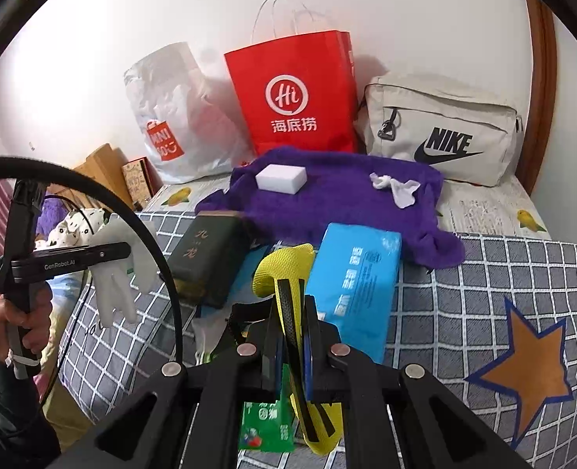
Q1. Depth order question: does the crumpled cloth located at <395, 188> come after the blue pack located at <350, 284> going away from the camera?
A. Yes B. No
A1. A. Yes

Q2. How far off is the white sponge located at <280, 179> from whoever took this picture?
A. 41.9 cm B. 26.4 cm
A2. A. 41.9 cm

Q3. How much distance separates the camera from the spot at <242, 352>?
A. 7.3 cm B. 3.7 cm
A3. A. 7.3 cm

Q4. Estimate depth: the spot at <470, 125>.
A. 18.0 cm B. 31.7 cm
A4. B. 31.7 cm

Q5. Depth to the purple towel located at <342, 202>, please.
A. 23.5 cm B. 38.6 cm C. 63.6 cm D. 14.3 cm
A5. B. 38.6 cm

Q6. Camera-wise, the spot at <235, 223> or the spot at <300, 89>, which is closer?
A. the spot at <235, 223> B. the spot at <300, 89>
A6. A. the spot at <235, 223>

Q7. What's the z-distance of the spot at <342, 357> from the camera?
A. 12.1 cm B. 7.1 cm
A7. B. 7.1 cm

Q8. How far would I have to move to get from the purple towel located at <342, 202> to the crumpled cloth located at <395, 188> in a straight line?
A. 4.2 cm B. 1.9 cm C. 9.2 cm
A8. C. 9.2 cm

